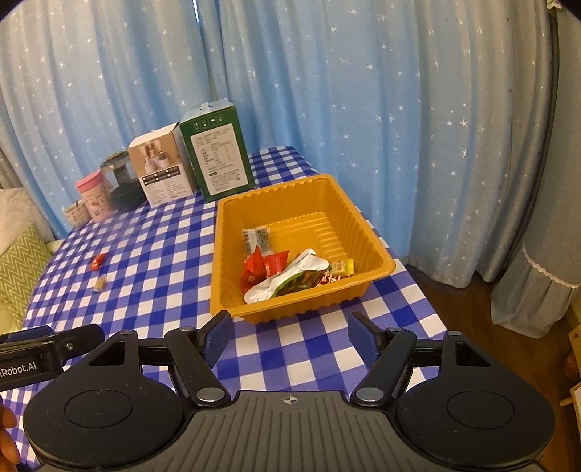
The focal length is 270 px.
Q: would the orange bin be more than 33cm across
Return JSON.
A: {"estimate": false}
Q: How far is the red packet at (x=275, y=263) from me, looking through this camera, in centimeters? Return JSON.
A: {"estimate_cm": 37.3}
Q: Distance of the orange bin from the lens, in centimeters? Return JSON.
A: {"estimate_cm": 50.4}
